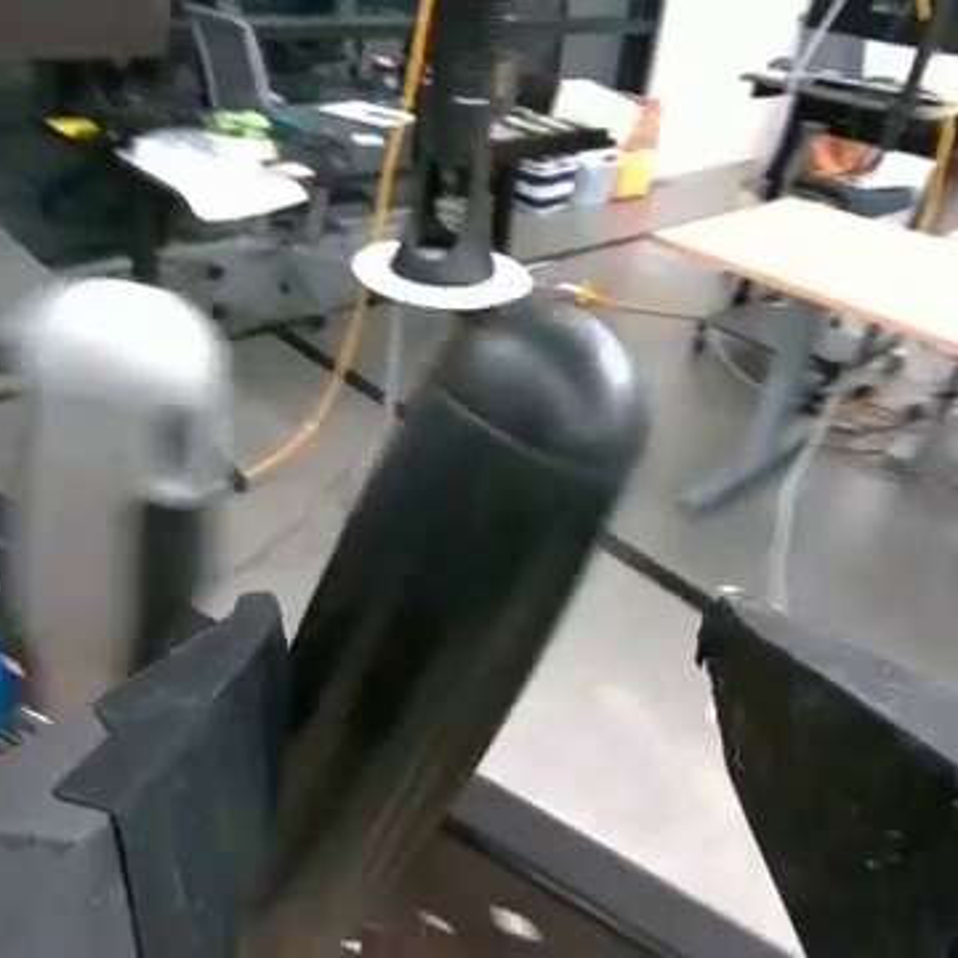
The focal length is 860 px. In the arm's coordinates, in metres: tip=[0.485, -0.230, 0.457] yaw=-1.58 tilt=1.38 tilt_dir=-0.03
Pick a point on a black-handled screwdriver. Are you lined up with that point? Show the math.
Black-handled screwdriver: pixel (459, 576)
Going straight down, the gripper lands at: (504, 627)
Offset right in the picture ≈ -0.008 m
Offset up in the picture ≈ -0.015 m, after correcting for the viewing angle (in raw pixels, the point is above the landing spot)
Picture right, in the arm's axes = (cos(yaw), sin(yaw)) = (cos(-1.58), sin(-1.58)) = (-0.009, -1.000)
Picture up, in the arm's axes = (-sin(yaw), cos(yaw)) = (1.000, -0.009)
Move = offset right · picture right + offset up · picture up = -0.008 · (-0.009, -1.000) + (-0.015) · (1.000, -0.009) = (-0.015, 0.008) m
New position = tip + move = (0.485, -0.230) + (-0.015, 0.008) = (0.470, -0.222) m
Distance to move = √((-0.015)² + 0.008²) = 0.017 m
Lined up (within 0.02 m)? 0.017 < 0.02, so yes
